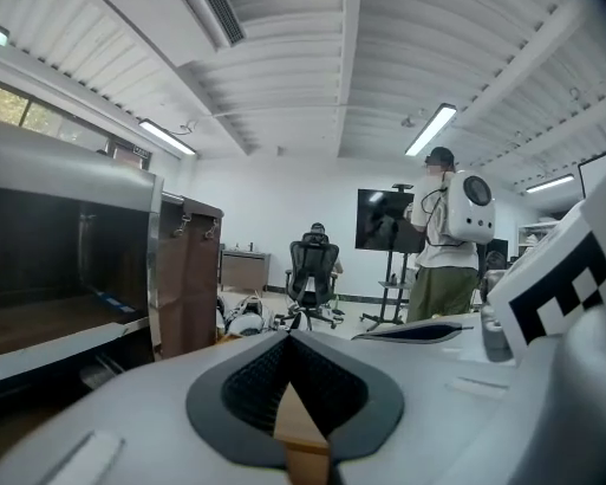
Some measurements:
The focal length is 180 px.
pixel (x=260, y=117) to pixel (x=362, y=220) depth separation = 0.40 meters
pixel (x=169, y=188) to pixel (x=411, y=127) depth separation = 1.31 meters
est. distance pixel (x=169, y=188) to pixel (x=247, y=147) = 1.94 meters
